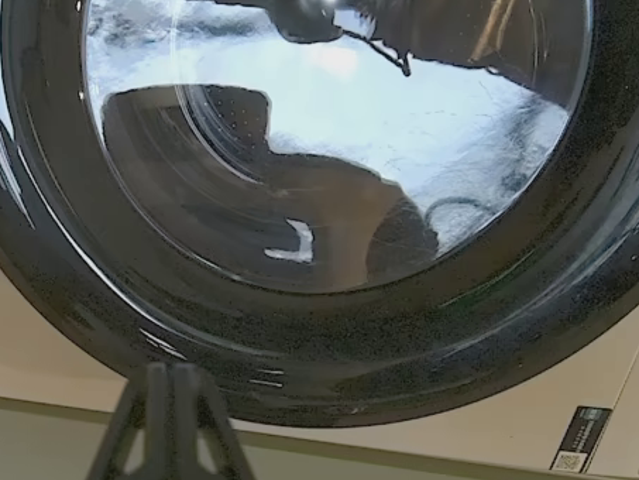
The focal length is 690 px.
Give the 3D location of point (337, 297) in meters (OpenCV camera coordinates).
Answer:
(0.012, 0.040, 0.491)

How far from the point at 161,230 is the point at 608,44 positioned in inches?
11.31

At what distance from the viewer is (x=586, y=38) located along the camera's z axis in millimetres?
435

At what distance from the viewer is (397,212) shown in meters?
0.48

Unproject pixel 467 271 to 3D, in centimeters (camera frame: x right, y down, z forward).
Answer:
(9.3, 2.2, 47.9)

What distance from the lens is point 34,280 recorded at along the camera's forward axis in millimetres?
448

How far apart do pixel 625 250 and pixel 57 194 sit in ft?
1.14

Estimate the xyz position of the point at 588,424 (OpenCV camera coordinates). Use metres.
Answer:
(0.187, 0.132, 0.530)

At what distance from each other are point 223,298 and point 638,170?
0.26 m

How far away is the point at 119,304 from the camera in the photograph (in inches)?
18.24

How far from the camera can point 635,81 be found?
0.43 metres

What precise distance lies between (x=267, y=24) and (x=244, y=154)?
0.08m

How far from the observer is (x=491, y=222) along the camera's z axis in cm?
47.6

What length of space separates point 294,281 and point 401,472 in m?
0.19

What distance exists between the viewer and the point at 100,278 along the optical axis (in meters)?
0.46

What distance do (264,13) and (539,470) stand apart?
1.263ft

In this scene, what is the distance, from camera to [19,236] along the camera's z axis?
0.44 meters

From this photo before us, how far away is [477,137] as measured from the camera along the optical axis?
0.46 m
